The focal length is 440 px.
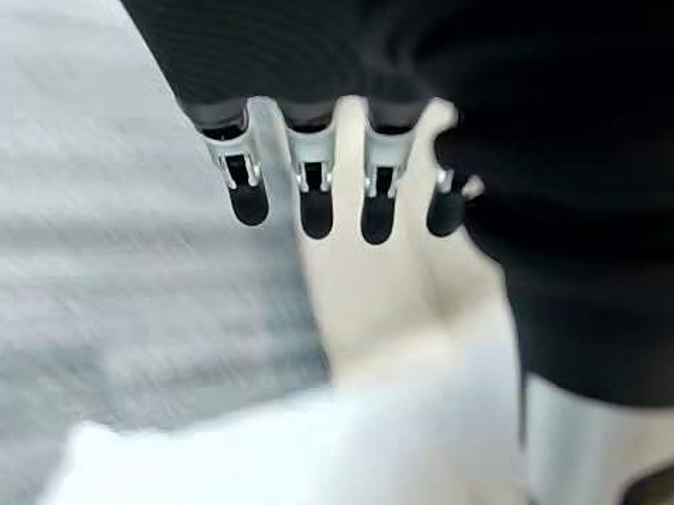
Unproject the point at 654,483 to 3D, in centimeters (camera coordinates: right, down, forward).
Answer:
(4.5, 3.3, 5.6)

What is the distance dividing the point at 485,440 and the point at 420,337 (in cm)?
6.9

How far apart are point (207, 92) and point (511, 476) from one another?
162 millimetres

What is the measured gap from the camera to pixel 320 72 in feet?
0.27

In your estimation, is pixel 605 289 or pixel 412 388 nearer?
pixel 605 289

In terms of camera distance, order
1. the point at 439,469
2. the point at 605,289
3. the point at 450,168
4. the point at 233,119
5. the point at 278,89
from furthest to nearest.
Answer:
1. the point at 439,469
2. the point at 233,119
3. the point at 278,89
4. the point at 450,168
5. the point at 605,289

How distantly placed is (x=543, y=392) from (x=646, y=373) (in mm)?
14

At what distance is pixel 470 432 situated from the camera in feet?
0.42

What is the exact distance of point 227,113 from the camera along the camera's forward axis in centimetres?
11.6

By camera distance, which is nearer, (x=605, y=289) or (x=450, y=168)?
(x=605, y=289)

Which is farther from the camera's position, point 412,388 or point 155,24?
point 412,388

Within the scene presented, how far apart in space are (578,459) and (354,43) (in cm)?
7.1

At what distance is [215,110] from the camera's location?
0.364ft

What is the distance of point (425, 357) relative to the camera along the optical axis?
177 mm

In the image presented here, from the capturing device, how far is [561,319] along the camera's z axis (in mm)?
51

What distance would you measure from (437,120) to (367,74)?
0.23 meters

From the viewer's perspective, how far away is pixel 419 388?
0.15 m

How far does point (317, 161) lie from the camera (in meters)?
0.17

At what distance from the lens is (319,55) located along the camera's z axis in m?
0.08

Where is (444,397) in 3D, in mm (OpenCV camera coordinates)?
(36, 49, 142)

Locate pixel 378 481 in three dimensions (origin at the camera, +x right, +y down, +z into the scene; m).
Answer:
(0.017, 0.093, 0.170)

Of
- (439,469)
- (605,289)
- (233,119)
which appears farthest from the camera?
(439,469)

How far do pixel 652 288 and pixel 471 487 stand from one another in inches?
5.62
